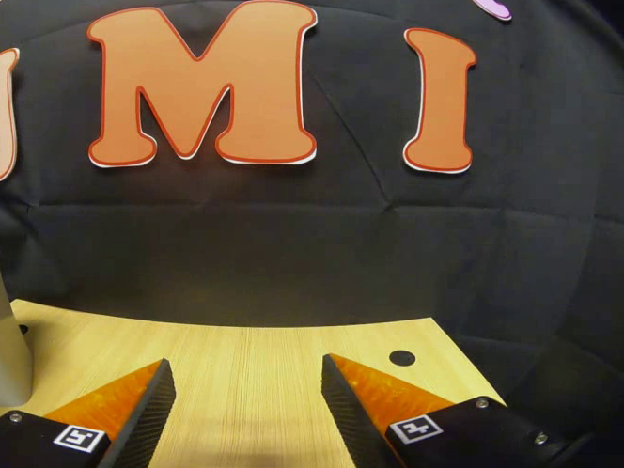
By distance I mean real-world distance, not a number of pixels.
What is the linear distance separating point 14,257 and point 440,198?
0.932 meters

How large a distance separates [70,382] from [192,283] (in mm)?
339

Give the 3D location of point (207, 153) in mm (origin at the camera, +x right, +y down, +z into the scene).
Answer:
(-161, -146, 439)

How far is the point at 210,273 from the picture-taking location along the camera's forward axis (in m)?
0.540

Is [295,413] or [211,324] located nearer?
[295,413]

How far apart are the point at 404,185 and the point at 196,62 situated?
0.425 metres

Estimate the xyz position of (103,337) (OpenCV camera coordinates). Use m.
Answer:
(-0.423, 0.259, 0.485)

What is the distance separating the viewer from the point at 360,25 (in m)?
0.392

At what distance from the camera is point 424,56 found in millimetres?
432

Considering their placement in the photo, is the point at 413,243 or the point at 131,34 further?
the point at 413,243

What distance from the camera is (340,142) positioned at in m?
0.474

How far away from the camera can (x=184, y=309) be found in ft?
1.866

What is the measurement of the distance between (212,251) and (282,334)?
261 mm

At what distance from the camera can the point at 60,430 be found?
0.159 ft

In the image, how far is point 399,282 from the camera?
0.631 m

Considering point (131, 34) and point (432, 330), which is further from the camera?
point (432, 330)

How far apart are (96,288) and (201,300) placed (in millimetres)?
237

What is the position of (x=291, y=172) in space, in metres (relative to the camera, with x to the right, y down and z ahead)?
(-0.030, -0.114, 0.482)

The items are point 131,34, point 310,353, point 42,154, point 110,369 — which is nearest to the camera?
point 131,34

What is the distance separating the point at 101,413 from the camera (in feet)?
0.239

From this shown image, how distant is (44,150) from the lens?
35.2 centimetres

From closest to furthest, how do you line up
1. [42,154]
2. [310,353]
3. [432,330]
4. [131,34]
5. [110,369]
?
[131,34]
[42,154]
[110,369]
[310,353]
[432,330]

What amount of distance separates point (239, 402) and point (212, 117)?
1.737 feet
